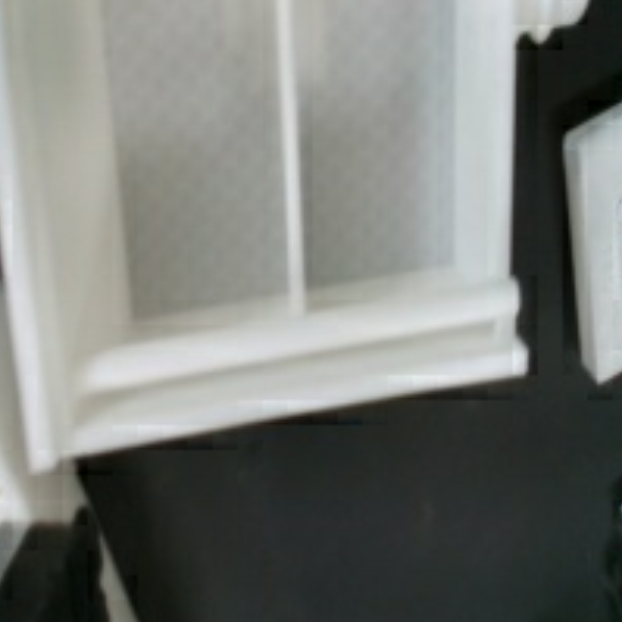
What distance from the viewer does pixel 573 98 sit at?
0.597 feet

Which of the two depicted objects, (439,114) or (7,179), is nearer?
(7,179)

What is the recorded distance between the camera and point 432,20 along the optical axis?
17.3 centimetres

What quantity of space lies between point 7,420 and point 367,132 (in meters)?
0.137

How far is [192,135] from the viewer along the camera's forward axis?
0.581ft

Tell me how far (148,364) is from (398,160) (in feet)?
0.317

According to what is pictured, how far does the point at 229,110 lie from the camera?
6.94 inches

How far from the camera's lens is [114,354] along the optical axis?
13.8 cm

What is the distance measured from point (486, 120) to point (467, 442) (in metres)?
0.085

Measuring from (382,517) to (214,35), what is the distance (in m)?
0.126

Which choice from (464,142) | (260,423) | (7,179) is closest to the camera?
(7,179)

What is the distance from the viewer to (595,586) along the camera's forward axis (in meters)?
0.218

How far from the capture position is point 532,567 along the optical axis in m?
0.215

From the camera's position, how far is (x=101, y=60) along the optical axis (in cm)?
16.9

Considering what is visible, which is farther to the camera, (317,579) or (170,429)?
(317,579)

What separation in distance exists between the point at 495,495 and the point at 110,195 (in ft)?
0.541

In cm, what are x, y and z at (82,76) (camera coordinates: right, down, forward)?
(-7.1, -4.1, 15.4)

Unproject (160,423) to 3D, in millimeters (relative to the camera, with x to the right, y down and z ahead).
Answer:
(-41, 17, 134)

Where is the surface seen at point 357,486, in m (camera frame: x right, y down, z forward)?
(0.019, 0.041, 0.205)

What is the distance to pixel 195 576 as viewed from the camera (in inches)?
8.22

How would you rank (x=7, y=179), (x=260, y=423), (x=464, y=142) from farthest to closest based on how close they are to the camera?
(x=260, y=423), (x=464, y=142), (x=7, y=179)

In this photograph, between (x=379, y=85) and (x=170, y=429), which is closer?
(x=170, y=429)

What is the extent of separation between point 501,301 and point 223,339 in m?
0.078
